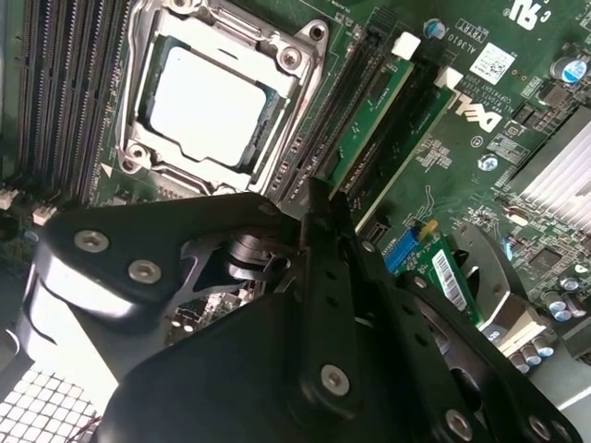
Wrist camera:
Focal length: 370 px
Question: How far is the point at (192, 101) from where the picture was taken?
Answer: 15.5 cm

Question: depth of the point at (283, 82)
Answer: 14.9 cm

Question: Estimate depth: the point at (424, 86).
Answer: 14.6 cm

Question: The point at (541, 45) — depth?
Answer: 13.7 cm

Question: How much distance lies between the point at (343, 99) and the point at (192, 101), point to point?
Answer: 6.4 cm

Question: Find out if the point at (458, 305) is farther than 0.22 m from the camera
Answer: no

